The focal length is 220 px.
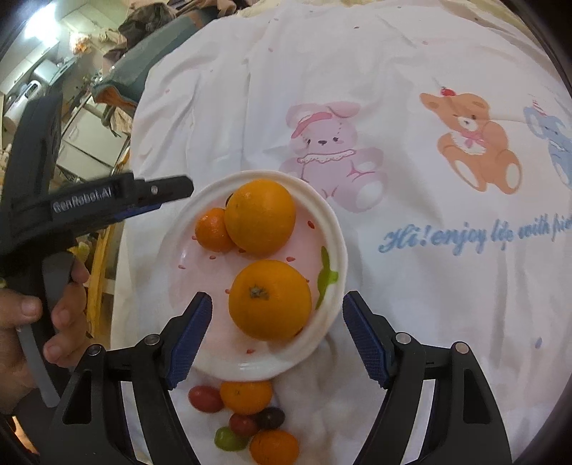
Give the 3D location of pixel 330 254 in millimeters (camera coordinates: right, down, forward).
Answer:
(40, 12, 166)

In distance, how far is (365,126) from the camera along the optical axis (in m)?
0.19

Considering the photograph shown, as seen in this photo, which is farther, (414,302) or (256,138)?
(256,138)

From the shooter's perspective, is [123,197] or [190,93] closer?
[123,197]

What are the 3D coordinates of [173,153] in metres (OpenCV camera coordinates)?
(-0.162, -0.133, 0.300)

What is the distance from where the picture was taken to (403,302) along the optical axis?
13.2 cm

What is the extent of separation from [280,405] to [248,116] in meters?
0.31

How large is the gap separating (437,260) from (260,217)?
0.14 m

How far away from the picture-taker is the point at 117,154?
1.88 meters

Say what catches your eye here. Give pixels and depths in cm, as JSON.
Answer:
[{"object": "pink-and-white plate", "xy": [336, 229], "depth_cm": 16.4}, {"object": "mandarin", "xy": [212, 229], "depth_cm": 19.8}, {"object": "white cartoon-printed cloth", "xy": [410, 286], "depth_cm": 13.2}]

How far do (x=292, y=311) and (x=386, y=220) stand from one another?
0.10 m

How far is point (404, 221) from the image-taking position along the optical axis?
0.15 m

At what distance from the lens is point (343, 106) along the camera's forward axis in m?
0.21

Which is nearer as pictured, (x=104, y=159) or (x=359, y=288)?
(x=359, y=288)

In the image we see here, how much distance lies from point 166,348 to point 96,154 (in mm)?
2615

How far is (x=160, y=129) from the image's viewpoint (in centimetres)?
32.4

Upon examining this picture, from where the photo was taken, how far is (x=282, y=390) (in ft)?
0.52

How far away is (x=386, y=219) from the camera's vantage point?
0.518 ft
